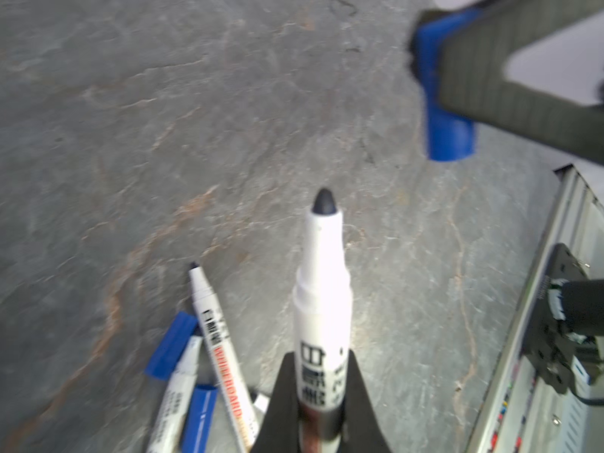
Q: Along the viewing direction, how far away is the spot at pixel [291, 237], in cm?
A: 21.3 centimetres
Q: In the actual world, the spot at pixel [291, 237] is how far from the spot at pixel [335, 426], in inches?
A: 6.1 inches
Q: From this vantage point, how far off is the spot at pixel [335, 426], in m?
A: 0.064 metres
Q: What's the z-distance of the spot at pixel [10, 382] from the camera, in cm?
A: 13.6 centimetres
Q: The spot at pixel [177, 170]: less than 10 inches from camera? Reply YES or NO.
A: YES
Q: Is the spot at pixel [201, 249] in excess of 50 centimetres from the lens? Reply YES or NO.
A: NO
